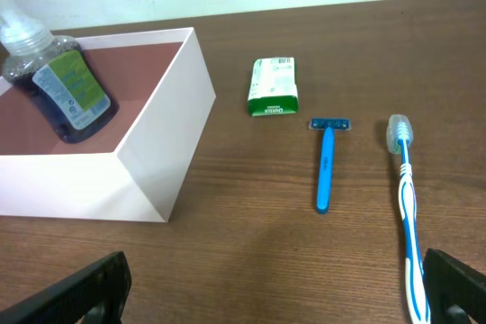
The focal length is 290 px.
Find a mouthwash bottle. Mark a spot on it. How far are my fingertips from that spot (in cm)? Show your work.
Where the fingertips would meet: at (268, 268), depth ≈ 9.5 cm
Mouthwash bottle: at (44, 67), depth ≈ 29.5 cm
Ahead = object depth - fingertip depth = 29.5 - 9.5 = 20.0 cm
Right of the fingertips ≈ -22.9 cm
Down from the fingertips ≈ -13.0 cm
Straight-line distance = √(ahead² + right² + down²) = √(20.0² + (-22.9)² + (-13.0)²) = 33.1 cm
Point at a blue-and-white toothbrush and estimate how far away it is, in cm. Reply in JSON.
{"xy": [400, 135], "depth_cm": 26.8}
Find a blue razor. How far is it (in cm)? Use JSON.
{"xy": [328, 124], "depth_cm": 31.1}
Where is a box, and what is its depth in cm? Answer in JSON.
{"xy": [111, 176], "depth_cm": 21.4}
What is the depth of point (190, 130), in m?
0.31
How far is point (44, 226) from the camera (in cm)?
28.1
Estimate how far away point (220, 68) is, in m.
0.44
